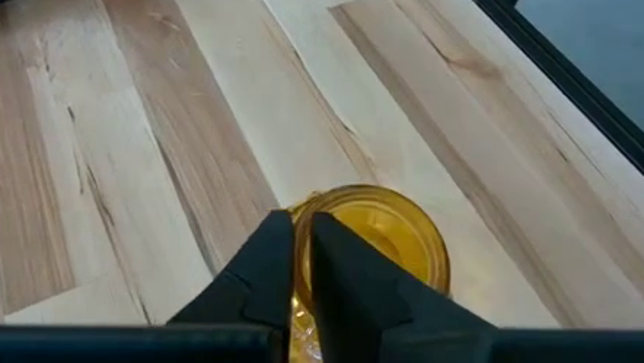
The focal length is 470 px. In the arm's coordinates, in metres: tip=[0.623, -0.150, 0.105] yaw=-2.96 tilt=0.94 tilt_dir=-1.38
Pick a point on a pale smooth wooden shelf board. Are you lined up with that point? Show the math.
Pale smooth wooden shelf board: pixel (47, 164)
Where the gripper would land if lowered straight down: (291, 340)
Error right in the image ~ -0.124 m
Error up in the image ~ 0.085 m
Image right, in the arm's axes = (cos(yaw), sin(yaw)) = (cos(-2.96), sin(-2.96)) = (-0.984, -0.181)
Image up, in the arm's axes = (-sin(yaw), cos(yaw)) = (0.181, -0.984)
Move = error right * image right + error up * image up = -0.124 * (-0.984, -0.181) + 0.085 * (0.181, -0.984) = (0.137, -0.061) m
New position = tip + move = (0.623, -0.150) + (0.137, -0.061) = (0.760, -0.211) m
Length of the move = sqrt(0.137**2 + (-0.061)**2) = 0.150 m
Lined up (within 0.02 m)? 0.150 >= 0.02, so no
